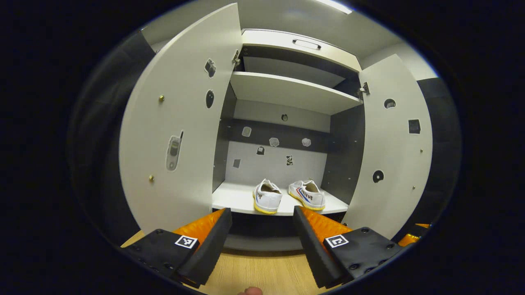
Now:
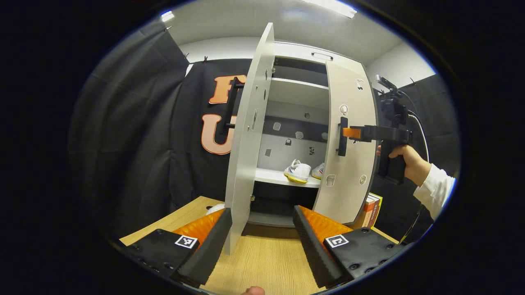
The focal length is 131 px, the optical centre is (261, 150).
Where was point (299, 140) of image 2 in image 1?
[273, 148]
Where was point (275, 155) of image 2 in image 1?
[245, 166]
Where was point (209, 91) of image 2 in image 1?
hidden
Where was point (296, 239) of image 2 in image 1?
[272, 259]
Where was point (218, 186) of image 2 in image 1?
hidden
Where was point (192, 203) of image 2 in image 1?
hidden
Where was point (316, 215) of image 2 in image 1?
on the gripper
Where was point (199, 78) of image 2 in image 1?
hidden
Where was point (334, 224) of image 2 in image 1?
on the gripper
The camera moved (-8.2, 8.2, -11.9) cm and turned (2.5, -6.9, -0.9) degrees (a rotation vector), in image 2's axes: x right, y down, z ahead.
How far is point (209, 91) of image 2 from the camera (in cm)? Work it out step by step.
In image 1: hidden, so can't triangulate
Depth ≈ 88.5 cm
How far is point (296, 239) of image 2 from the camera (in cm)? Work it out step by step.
In image 1: (272, 259)
Lens distortion: too large to triangulate
Depth ≈ 46.2 cm
